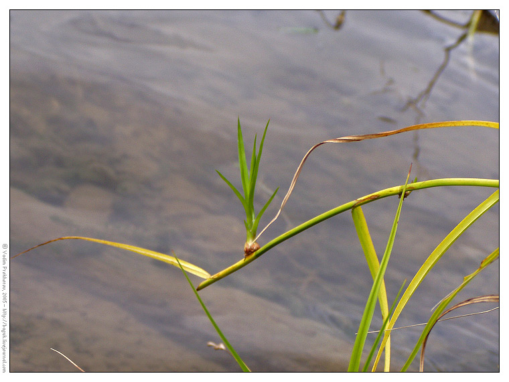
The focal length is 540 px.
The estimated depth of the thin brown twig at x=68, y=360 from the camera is 36 cm.
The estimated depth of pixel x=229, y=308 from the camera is 52 cm.
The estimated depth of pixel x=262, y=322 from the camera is 51 cm.
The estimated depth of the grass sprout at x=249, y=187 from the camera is 29 cm.
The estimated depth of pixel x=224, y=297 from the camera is 53 cm.
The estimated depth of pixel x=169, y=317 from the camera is 49 cm.
